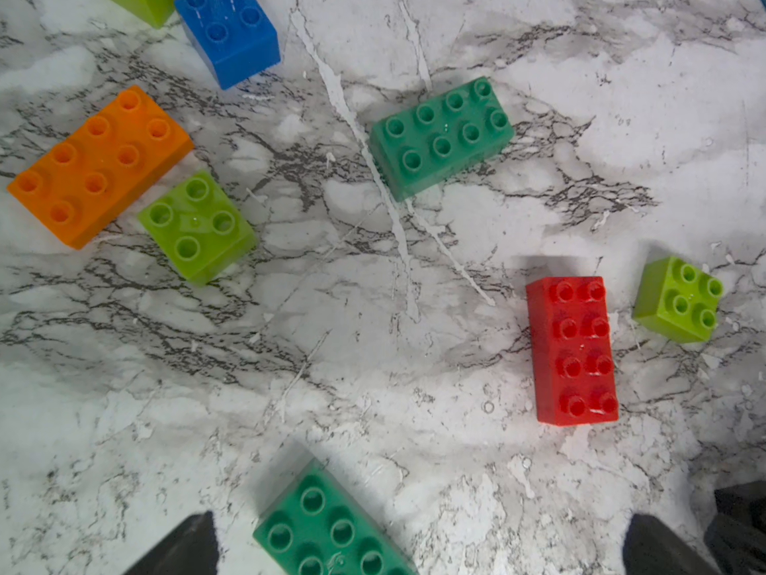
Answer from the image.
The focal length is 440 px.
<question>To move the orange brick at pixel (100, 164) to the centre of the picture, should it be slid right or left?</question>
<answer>Right</answer>
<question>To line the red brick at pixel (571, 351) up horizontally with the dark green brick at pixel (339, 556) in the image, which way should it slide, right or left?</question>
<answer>Left</answer>
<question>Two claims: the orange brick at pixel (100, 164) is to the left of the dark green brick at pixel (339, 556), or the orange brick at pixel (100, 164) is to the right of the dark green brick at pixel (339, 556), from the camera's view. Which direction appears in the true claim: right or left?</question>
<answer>Left</answer>
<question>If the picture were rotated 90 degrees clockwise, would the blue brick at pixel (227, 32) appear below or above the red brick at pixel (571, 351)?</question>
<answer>Above</answer>
